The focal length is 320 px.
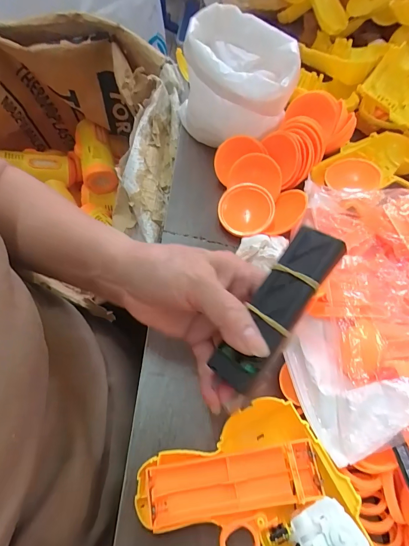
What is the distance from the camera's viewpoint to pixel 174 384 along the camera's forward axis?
261 millimetres

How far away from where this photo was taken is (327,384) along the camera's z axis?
0.246 metres

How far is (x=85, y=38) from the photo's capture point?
1.438ft

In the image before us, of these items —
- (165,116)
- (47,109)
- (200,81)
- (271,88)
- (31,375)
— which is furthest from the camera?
(47,109)

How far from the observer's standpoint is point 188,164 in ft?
1.353

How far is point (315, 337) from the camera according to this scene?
281 millimetres

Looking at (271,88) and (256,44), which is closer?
(271,88)

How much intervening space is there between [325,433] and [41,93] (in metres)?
0.676

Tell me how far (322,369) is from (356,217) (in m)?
0.133

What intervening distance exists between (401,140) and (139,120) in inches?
12.12

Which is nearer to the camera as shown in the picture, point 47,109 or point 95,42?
point 95,42

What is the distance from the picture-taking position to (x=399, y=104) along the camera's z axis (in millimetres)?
386

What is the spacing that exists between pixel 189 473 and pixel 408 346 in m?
0.176

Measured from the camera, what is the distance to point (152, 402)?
258mm

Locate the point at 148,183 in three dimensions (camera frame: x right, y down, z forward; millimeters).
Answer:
(-62, -98, 355)

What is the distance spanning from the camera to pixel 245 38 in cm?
35.0

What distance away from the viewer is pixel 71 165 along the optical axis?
0.621m

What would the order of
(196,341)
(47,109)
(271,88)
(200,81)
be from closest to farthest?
(196,341) < (271,88) < (200,81) < (47,109)

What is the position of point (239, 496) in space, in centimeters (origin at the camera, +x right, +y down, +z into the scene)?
(2.3, 14.9, 21.5)

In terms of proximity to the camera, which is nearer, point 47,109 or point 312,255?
point 312,255

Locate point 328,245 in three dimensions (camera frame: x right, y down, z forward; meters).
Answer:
(0.076, -0.017, 0.200)

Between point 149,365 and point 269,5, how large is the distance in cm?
53.3

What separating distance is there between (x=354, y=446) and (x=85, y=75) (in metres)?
0.574
